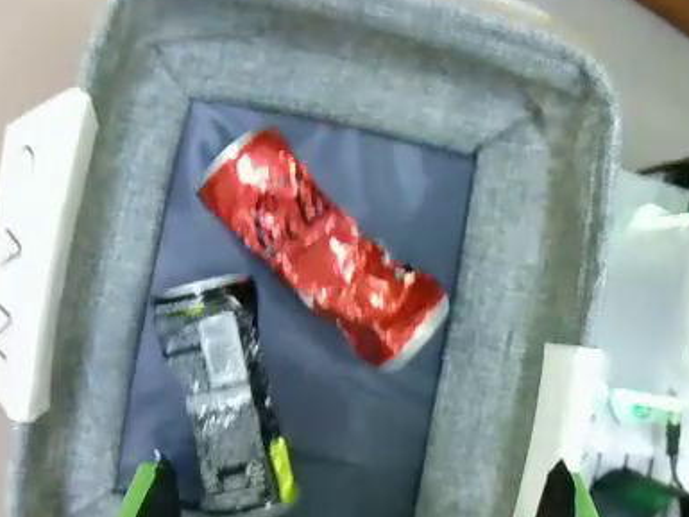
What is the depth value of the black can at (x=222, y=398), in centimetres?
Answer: Roughly 28.5 cm.
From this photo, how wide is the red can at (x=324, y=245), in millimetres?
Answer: Roughly 44 mm.
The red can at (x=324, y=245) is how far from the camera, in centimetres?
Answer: Roughly 29.4 cm.
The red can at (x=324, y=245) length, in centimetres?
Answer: Roughly 12.6 cm.
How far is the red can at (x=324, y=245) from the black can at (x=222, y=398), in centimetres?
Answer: Roughly 8.2 cm.
